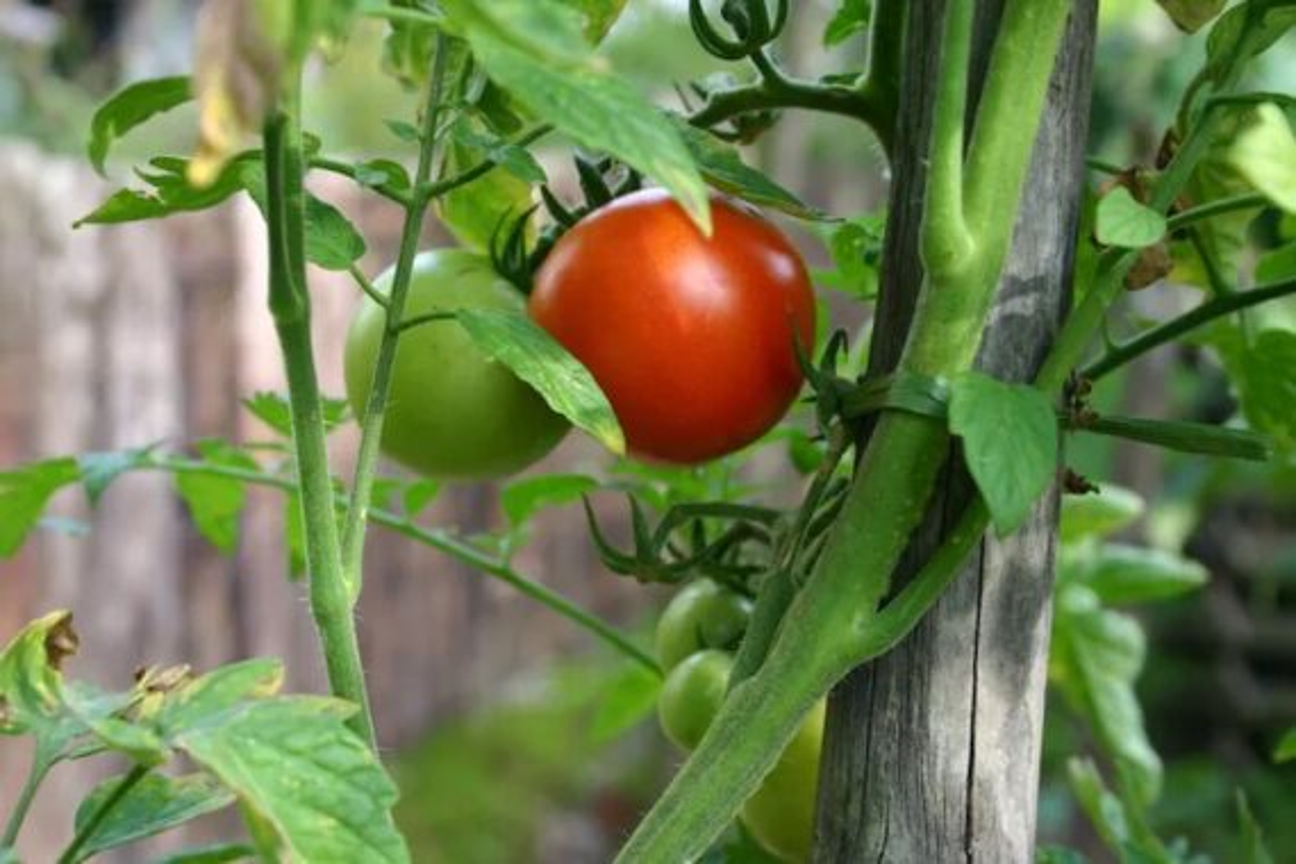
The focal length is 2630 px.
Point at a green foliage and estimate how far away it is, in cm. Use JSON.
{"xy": [544, 369], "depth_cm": 57.9}
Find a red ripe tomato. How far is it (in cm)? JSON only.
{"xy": [680, 321], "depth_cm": 63.4}
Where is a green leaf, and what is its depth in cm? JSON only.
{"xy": [1106, 683], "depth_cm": 84.6}
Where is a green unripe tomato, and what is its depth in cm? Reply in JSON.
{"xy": [451, 378], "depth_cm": 64.9}
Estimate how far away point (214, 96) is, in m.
0.441
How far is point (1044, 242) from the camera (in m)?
0.613
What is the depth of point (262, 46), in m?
0.438
